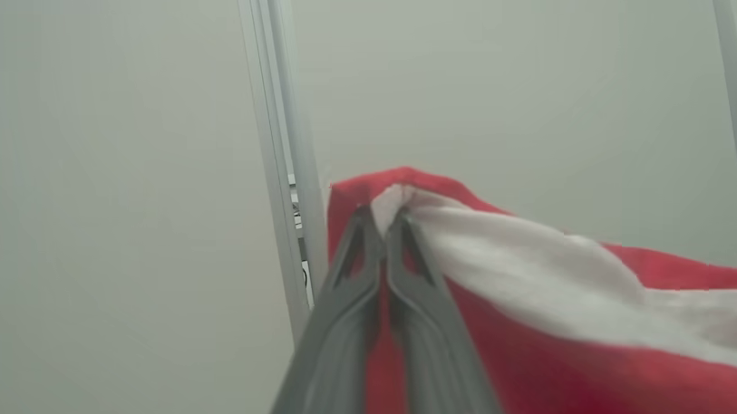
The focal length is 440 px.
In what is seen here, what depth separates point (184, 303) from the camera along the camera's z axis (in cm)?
63.4

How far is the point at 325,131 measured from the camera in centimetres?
71.3

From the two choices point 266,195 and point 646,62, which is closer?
point 266,195

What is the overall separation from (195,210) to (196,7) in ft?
0.994

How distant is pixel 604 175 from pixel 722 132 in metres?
0.373

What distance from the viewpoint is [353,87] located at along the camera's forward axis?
2.389 feet

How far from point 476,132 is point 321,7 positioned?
1.118 ft

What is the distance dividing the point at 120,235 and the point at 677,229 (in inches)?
40.96

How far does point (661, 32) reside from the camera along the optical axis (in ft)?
3.018

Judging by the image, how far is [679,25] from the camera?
93.5 cm

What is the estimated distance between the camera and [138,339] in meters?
0.614

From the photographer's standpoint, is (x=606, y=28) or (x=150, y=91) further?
(x=606, y=28)

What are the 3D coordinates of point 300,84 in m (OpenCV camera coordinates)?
(-0.107, -0.195, 0.706)

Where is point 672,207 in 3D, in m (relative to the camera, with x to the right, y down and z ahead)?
(0.649, 0.003, 0.911)

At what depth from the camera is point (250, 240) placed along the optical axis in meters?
0.665

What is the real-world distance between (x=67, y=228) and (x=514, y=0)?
0.830 metres

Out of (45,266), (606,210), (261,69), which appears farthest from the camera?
(606,210)

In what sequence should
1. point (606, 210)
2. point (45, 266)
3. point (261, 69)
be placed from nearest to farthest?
point (45, 266), point (261, 69), point (606, 210)

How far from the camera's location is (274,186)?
68.3 cm

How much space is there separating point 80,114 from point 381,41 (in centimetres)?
46.1

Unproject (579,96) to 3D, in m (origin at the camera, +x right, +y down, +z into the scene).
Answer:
(0.421, -0.220, 0.854)

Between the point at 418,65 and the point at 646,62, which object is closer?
the point at 418,65

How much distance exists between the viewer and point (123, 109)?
2.040 ft
